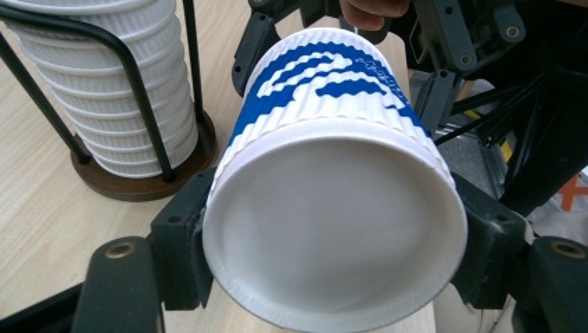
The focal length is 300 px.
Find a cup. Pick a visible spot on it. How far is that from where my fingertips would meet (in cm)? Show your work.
Where the fingertips would meet: pixel (320, 186), depth ≈ 11.4 cm
Cup: pixel (336, 229), depth ≈ 6.8 cm
Forward = object depth − fingertip depth = 6.8 − 11.4 = -4.6 cm
Right of the fingertips ≈ 0.0 cm
Down from the fingertips ≈ 0.7 cm
Distance = √(forward² + right² + down²) = √((-4.6)² + 0.0² + 0.7²) = 4.7 cm
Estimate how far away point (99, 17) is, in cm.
13.1
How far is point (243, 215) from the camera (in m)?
0.07
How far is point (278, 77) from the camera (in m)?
0.08
